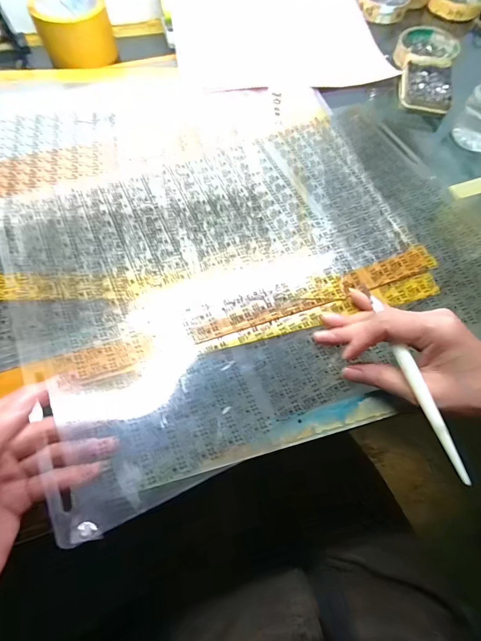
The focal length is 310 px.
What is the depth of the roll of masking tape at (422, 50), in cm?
44.4
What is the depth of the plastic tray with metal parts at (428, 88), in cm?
41.3
